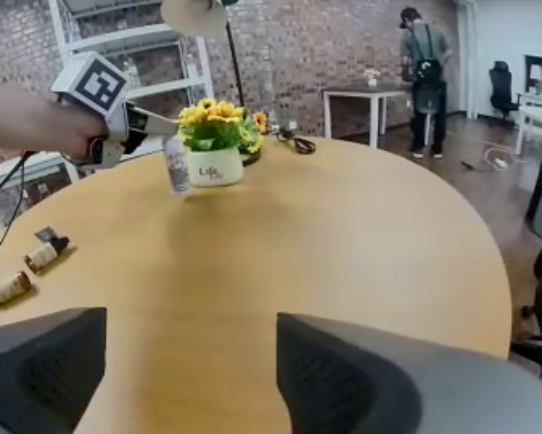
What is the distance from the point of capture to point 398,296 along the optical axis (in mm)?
250

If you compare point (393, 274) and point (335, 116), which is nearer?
point (393, 274)

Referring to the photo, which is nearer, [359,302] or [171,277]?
[359,302]

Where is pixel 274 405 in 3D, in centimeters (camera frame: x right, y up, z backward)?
(1.1, -14.1, -16.4)

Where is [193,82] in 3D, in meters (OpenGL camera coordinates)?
(-0.518, 0.983, -1.545)

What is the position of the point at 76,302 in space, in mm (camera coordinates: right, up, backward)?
(-231, -115, -230)

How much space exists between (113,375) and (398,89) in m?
3.187

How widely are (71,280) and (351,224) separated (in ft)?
1.351

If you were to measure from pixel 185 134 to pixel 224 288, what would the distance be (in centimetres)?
30.7

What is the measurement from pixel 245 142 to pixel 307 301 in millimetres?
329

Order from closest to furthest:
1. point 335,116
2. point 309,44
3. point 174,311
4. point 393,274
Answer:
point 174,311 → point 393,274 → point 309,44 → point 335,116

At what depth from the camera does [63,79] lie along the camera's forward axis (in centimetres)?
20.2

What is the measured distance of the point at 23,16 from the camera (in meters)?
0.965

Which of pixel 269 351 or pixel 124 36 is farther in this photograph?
pixel 124 36

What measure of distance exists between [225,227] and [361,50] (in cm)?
355.1

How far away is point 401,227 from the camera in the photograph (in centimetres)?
35.1

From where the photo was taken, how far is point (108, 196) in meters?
0.496

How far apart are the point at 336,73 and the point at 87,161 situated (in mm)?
3260

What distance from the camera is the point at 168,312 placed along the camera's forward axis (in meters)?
0.235

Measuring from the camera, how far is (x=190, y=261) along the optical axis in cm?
30.8

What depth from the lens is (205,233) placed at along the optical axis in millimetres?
360

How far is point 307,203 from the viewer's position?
42.8 cm

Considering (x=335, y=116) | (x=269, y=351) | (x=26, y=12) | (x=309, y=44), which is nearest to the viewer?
(x=269, y=351)
